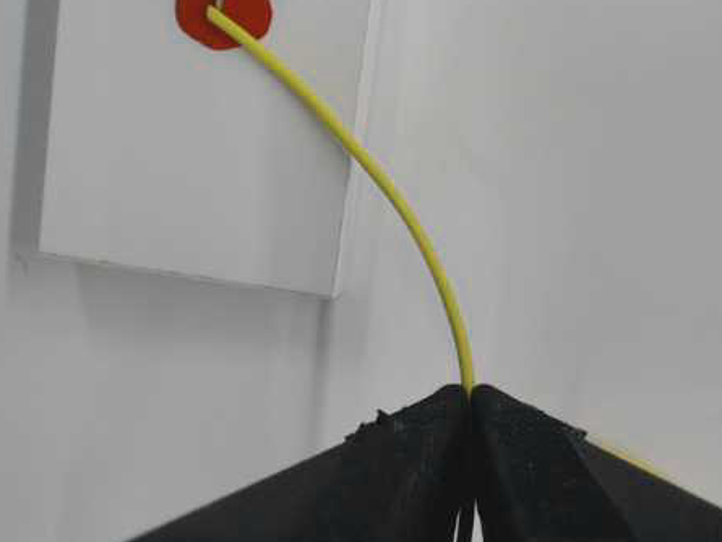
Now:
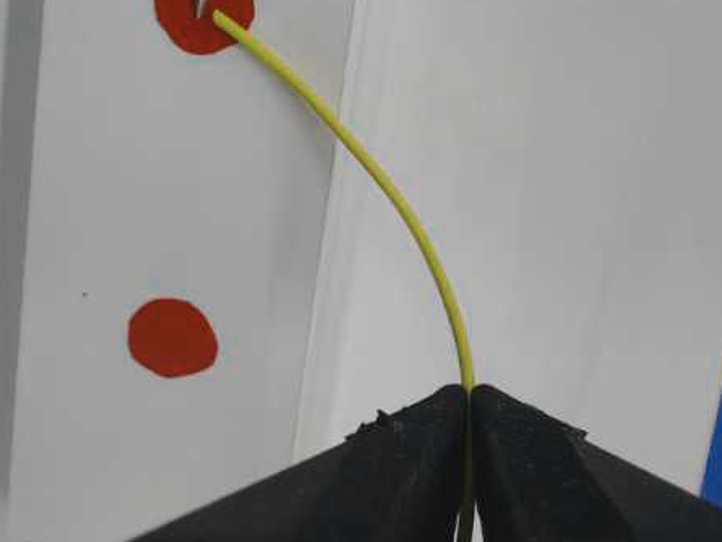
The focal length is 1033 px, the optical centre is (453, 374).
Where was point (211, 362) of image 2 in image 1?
[263, 31]
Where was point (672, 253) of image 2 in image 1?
out of view
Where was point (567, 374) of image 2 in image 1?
[639, 85]
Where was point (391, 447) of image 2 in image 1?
on the gripper
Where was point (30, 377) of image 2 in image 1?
[69, 52]
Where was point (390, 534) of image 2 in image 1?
on the gripper
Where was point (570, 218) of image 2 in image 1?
out of view
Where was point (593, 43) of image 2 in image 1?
out of view
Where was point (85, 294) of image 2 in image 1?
out of view
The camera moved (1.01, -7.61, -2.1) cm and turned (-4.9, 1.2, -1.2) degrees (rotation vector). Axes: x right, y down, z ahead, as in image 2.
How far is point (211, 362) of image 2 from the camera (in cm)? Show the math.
Match in image 1: (263, 31)
Lens distortion: small
Corrected for the turn = (263, 31) rotated by (4.9, -1.2, 1.2) degrees = (242, -76)
Shift in y = -76 - 362 = -438 px
Pixels from centre = -76 - 374 = -450 px
Depth = (focal length * move down - pixels from centre * move ahead) / shift = (1033 * (-7.61) - (-450) * (-2.1)) / (-438) = (-7861.13 - 945) / (-438) = -8806.13 / (-438) = 20.1 cm
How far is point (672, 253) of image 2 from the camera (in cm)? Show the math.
Match in image 1: out of view, so can't triangulate
Depth: about 22.3 cm
